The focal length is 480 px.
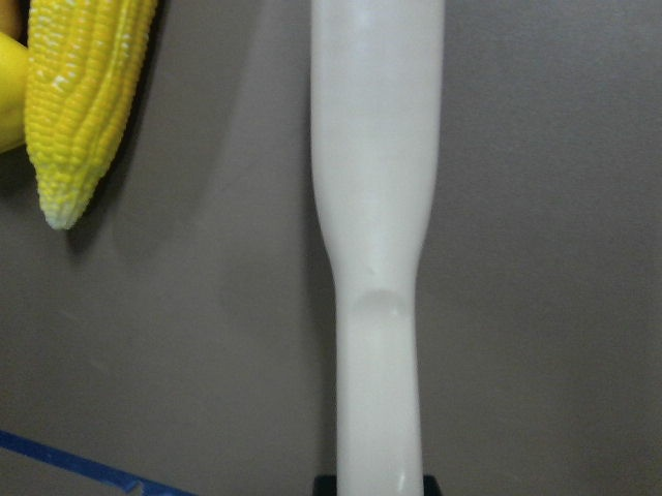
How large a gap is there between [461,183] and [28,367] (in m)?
0.260

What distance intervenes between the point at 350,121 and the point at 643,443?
177 millimetres

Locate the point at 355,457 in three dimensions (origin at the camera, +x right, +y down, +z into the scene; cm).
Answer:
(0.7, 6.1, 13.7)

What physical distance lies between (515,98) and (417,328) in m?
0.109

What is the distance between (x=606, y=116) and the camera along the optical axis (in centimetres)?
19.5

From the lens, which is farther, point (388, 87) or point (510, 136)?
point (510, 136)

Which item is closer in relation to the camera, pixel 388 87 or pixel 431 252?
pixel 388 87

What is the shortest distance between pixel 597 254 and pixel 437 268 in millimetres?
65

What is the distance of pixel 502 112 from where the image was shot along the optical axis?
20.6 centimetres

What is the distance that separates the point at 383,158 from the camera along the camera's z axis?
0.489 feet

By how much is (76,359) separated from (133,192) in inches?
3.92

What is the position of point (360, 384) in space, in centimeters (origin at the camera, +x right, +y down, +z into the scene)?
(0.8, 4.1, 14.1)

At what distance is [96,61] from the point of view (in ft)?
0.720

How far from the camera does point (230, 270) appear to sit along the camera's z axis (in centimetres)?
24.1

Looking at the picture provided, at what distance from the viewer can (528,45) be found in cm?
20.2

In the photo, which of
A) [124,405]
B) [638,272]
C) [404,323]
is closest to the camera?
[404,323]

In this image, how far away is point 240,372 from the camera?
9.49 inches

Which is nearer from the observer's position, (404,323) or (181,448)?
(404,323)

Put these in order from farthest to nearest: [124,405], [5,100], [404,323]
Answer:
1. [124,405]
2. [5,100]
3. [404,323]

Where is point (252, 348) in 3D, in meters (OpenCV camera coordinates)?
(-0.040, 0.051, 0.239)

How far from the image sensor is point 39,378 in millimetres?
273

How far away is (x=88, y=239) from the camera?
263mm

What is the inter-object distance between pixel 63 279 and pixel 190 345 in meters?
0.086
